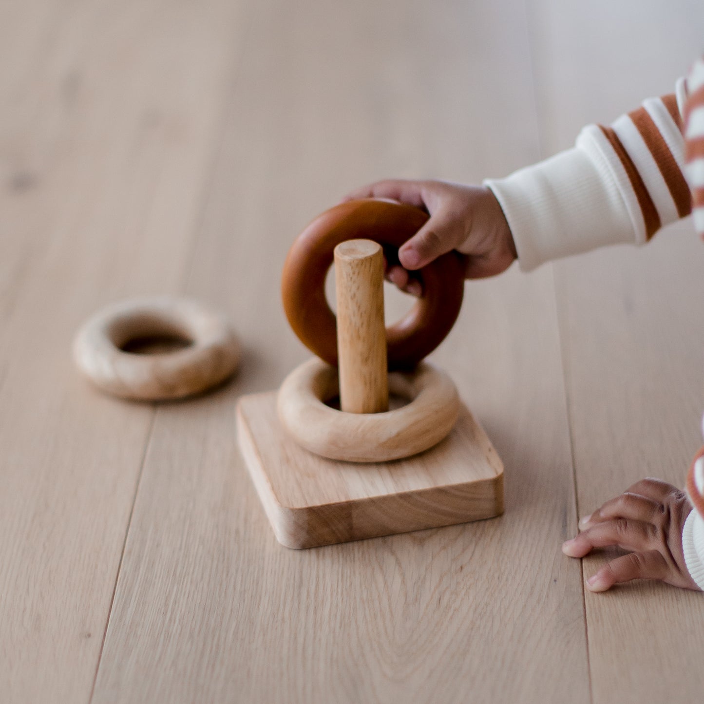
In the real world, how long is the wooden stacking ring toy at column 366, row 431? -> 12.9 centimeters
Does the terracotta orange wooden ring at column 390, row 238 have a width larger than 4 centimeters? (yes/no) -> yes
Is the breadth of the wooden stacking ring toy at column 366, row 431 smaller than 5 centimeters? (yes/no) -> no
